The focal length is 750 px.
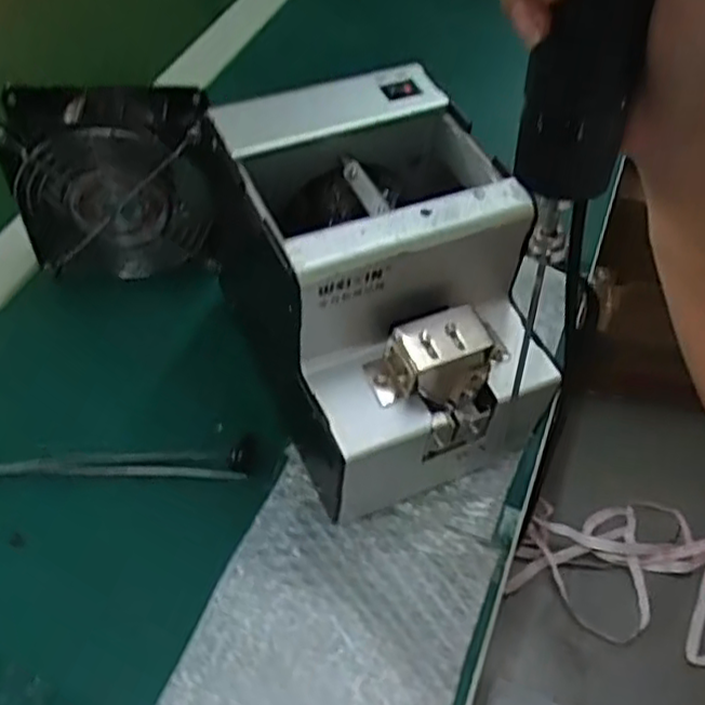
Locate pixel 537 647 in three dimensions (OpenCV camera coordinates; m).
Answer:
(0.283, 0.449, 1.150)

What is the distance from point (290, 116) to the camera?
1.491 ft

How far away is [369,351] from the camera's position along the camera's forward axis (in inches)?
14.96

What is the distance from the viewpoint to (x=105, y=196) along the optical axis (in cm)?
46.1

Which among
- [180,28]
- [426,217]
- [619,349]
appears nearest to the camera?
[426,217]

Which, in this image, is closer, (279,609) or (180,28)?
(279,609)

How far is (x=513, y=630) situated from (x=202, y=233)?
35.60 inches

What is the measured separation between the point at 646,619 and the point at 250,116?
106.1 cm

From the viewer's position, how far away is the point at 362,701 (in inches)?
13.92

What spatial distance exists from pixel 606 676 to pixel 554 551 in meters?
0.19

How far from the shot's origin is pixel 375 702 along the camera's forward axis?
353mm

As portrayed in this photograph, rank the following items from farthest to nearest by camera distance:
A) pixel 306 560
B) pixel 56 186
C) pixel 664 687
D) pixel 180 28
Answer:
pixel 664 687 > pixel 180 28 > pixel 56 186 > pixel 306 560

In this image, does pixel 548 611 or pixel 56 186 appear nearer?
pixel 56 186

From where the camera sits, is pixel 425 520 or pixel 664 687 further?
pixel 664 687

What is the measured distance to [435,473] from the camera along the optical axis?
429mm

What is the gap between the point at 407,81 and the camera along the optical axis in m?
0.42

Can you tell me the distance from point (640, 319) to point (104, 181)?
1074mm

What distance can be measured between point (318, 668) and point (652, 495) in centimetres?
124.0

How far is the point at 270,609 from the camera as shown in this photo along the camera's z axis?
37.6 centimetres

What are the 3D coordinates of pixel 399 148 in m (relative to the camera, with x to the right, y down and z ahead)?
(0.026, -0.113, 0.419)

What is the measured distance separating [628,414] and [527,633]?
1.899 ft

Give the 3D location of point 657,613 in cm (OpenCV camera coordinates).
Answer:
(48.6, 41.5, 120.0)

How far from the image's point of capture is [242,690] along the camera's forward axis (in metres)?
0.36
